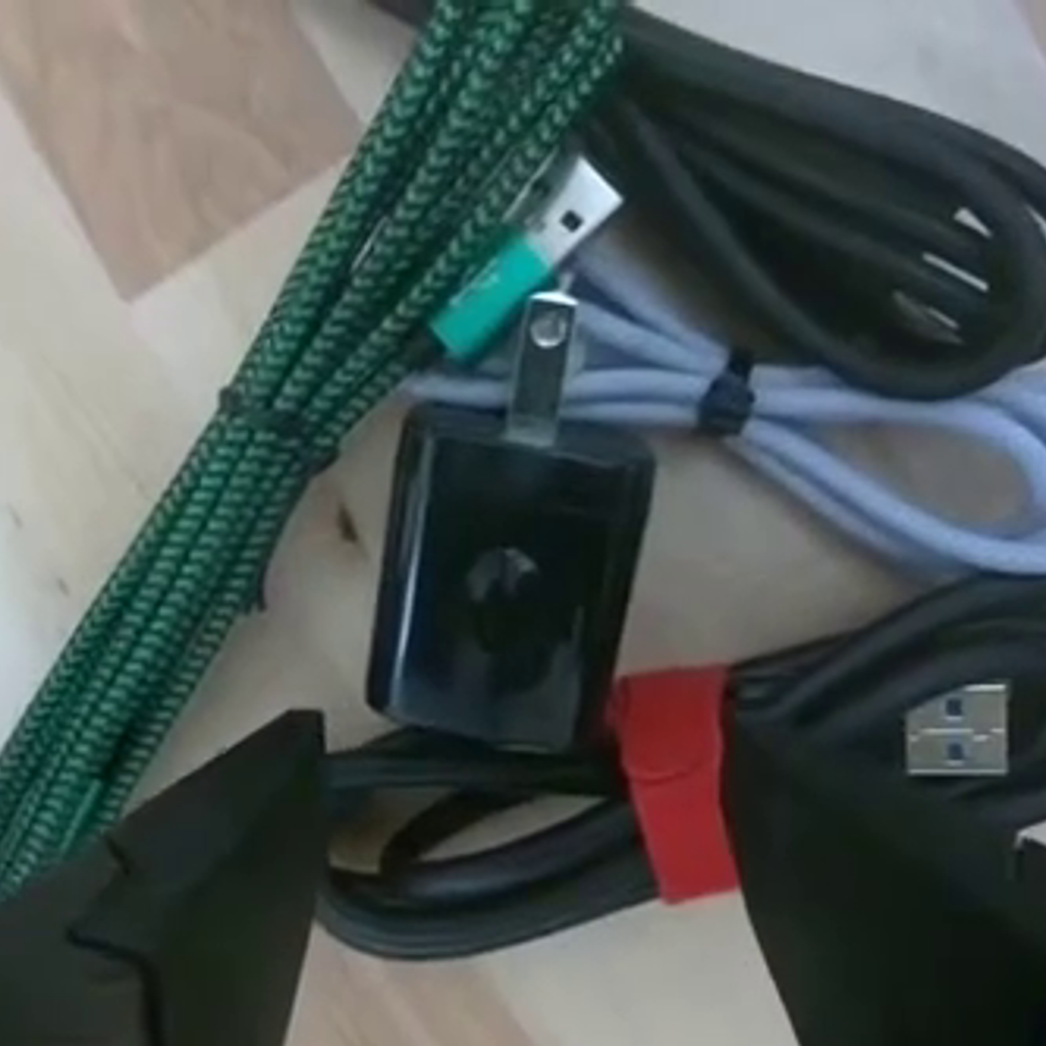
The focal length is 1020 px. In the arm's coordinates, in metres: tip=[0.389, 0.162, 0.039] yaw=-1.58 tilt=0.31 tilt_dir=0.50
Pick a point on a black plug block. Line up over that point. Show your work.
Black plug block: pixel (504, 582)
Where the gripper would land: (539, 704)
Error right in the image ≈ -0.004 m
Error up in the image ≈ 0.016 m
Image right, in the arm's axes = (cos(yaw), sin(yaw)) = (cos(-1.58), sin(-1.58)) = (-0.009, -1.000)
Image up, in the arm's axes = (-sin(yaw), cos(yaw)) = (1.000, -0.009)
Move = error right · image right + error up · image up = -0.004 · (-0.009, -1.000) + 0.016 · (1.000, -0.009) = (0.016, 0.004) m
Target = tip + move = (0.389, 0.162) + (0.016, 0.004) = (0.405, 0.166) m
Length of the move = √(0.016² + 0.004²) = 0.016 m
Lined up before the move (within 0.02 m)? 0.016 < 0.02, so yes
